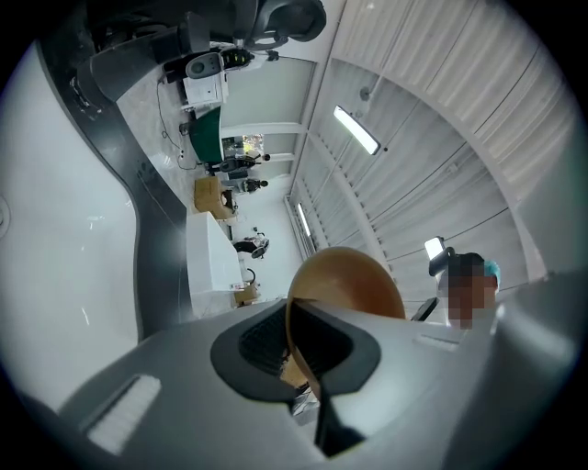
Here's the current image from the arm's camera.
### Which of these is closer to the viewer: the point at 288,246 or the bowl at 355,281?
the bowl at 355,281

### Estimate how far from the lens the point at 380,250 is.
2.03 m

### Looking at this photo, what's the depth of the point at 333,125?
2.44 m

